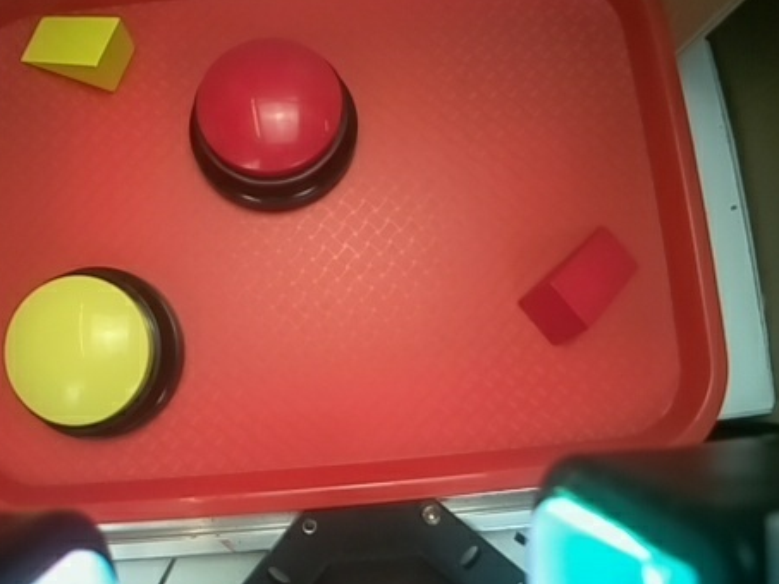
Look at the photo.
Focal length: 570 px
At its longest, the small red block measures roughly 2.7 inches.
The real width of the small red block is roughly 1.4 inches.
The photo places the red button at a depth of 11.7 inches.
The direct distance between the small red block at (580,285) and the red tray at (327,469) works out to 6.8 inches.
